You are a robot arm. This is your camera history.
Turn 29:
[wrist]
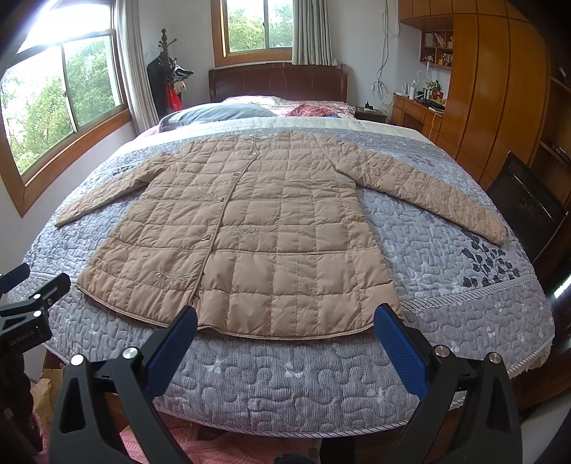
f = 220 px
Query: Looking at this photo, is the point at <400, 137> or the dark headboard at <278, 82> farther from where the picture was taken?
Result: the dark headboard at <278, 82>
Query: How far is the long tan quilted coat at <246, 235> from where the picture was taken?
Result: about 33.0 centimetres
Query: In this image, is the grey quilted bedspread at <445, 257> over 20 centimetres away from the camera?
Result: yes
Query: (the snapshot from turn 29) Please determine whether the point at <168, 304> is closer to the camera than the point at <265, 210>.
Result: yes
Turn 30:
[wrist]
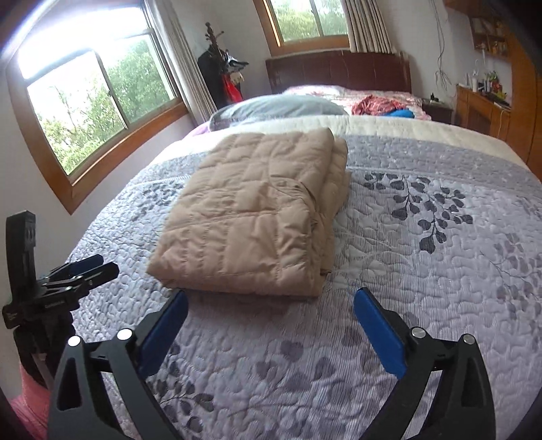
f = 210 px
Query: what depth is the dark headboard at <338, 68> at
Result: about 182.7 centimetres
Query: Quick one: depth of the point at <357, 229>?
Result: about 26.7 centimetres
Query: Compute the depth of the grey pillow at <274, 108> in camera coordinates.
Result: about 90.6 centimetres
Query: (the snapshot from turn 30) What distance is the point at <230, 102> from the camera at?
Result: about 201.7 centimetres
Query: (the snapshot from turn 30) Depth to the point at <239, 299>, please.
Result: about 24.2 centimetres
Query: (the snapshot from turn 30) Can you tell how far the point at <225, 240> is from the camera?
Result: about 19.7 centimetres
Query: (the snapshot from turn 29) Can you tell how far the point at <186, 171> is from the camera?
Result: about 48.0 centimetres
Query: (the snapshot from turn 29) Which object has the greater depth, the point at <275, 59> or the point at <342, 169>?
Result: the point at <275, 59>
